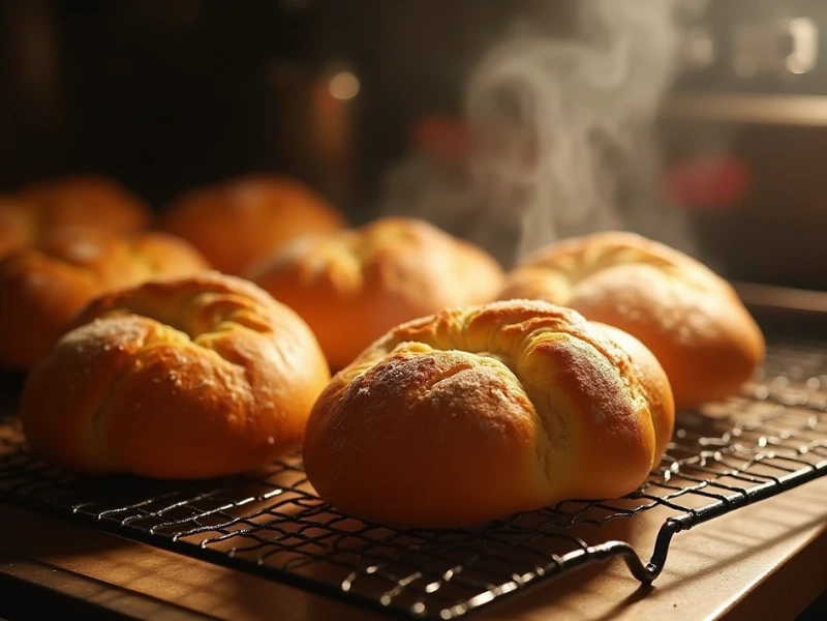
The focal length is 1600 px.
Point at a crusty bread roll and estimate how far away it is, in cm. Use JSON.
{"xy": [487, 418], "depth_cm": 47.1}
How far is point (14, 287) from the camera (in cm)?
65.1
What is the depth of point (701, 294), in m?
0.592
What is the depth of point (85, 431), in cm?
52.7
